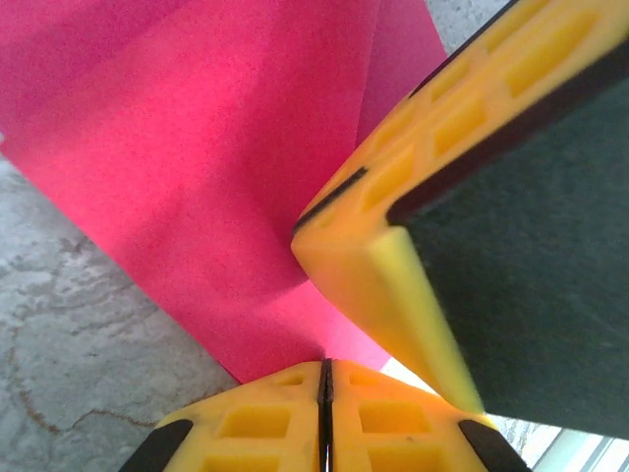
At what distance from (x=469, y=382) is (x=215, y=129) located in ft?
0.204

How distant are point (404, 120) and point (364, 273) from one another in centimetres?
3.4

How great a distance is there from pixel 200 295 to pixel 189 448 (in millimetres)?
30

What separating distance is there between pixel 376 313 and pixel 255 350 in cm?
3.8

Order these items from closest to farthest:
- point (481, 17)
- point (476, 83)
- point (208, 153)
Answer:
1. point (476, 83)
2. point (208, 153)
3. point (481, 17)

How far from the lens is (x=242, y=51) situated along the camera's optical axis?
0.077 m

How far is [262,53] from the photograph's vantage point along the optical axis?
7.9 cm

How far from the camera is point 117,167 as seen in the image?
67 mm

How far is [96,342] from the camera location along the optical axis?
0.069 meters

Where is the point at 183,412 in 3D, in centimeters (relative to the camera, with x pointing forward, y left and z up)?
(6.5, 2.3, -3.0)

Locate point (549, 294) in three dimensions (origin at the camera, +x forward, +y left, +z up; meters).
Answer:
(0.039, -0.024, -0.006)

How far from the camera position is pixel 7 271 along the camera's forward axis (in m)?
0.062

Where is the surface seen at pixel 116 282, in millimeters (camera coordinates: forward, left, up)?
(70, 37, -8)

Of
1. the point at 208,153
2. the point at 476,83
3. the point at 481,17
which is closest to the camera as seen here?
the point at 476,83

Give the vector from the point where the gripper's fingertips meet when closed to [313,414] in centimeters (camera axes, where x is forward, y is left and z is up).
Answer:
(-2.8, 0.2, 0.5)

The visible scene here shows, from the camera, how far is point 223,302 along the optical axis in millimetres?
80

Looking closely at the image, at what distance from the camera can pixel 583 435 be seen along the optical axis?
17.0cm

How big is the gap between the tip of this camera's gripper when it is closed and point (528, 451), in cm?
10.6

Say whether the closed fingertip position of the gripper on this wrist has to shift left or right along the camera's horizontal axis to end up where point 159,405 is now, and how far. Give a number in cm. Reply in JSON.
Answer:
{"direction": "left", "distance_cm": 3.3}

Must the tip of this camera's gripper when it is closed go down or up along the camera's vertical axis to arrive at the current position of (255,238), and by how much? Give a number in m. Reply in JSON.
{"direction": "up", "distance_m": 0.035}

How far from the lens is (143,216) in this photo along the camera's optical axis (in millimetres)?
71

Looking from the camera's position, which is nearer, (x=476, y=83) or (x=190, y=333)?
(x=476, y=83)

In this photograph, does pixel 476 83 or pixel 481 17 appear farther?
pixel 481 17

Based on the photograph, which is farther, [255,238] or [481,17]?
[481,17]

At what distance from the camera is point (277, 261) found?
0.085 m

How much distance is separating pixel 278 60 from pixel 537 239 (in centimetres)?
6.5

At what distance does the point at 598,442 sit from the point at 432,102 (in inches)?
7.86
